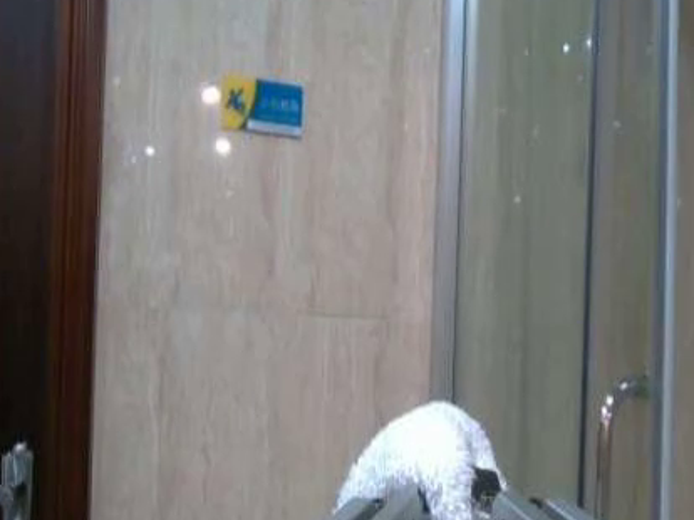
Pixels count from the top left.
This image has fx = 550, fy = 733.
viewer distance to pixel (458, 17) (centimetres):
92
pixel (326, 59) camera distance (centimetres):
90
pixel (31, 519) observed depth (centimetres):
87
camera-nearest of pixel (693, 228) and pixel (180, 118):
pixel (180, 118)
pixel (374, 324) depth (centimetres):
89
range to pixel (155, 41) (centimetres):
86
